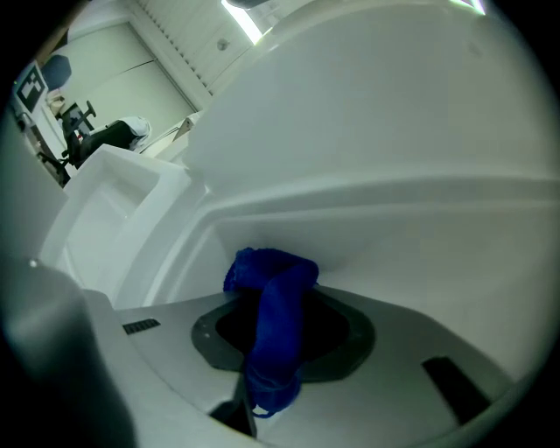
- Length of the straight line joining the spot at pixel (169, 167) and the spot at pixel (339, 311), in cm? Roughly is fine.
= 16
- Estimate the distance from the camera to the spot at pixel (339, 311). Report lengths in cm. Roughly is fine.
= 6
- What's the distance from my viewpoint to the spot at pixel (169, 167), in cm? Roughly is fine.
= 9
